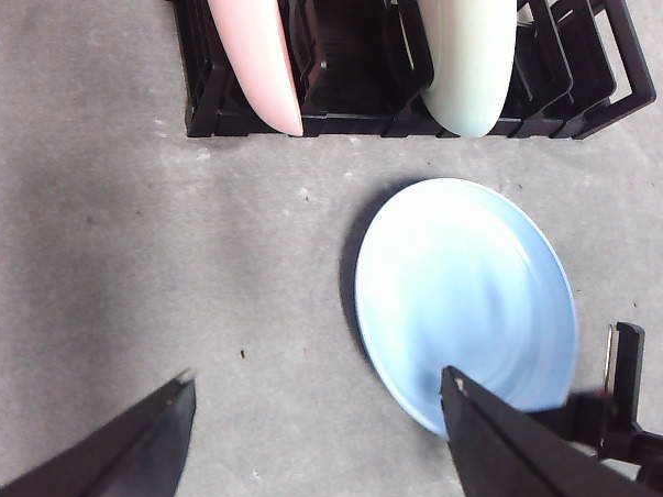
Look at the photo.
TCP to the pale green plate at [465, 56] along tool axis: 20.7 cm
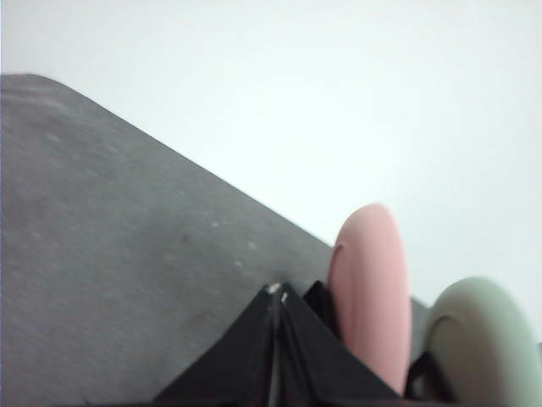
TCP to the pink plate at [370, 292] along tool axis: 14.0 cm
